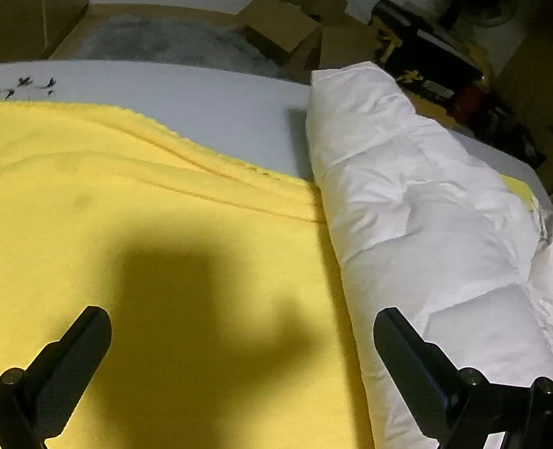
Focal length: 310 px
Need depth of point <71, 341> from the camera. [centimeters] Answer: The depth is 7.2 centimeters.
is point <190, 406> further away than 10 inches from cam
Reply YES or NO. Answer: NO
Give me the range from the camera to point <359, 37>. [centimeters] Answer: Its depth is about 108.5 centimeters.
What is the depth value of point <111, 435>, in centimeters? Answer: Approximately 13.5 centimeters.
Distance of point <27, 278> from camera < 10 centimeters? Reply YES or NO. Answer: NO
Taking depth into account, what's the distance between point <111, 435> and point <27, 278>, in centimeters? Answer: Somewhere around 11.7 centimeters.
